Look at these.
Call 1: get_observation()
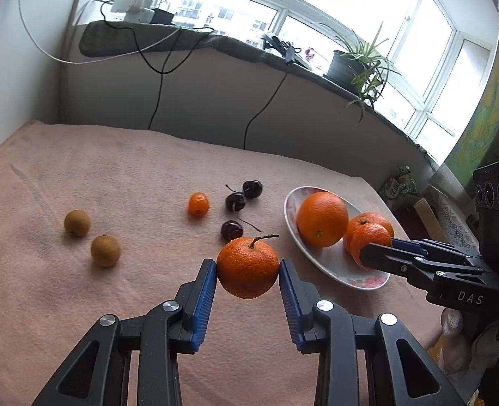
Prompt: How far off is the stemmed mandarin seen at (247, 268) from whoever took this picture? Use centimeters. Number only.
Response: 11.0

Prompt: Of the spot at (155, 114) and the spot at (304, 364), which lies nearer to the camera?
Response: spot at (304, 364)

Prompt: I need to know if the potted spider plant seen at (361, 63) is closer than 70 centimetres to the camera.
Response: yes

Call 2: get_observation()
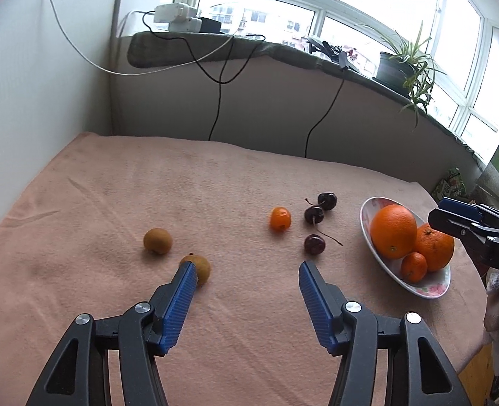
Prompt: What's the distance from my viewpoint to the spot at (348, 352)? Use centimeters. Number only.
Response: 5.1

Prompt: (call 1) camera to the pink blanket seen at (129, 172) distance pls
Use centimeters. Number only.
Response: 24.8

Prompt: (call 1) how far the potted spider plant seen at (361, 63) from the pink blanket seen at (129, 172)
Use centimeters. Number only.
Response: 59.3

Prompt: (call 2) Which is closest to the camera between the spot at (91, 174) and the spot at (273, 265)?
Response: spot at (273, 265)

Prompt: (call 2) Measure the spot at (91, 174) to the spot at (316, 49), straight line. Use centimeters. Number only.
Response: 83.9

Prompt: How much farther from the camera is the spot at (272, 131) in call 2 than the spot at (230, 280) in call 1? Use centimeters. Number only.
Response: 38.6

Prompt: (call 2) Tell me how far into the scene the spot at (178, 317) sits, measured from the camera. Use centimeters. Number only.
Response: 7.9

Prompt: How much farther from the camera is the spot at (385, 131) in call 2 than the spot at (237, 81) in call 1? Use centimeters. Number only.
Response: 7.6

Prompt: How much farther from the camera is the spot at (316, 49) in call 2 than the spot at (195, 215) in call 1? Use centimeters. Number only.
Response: 41.9

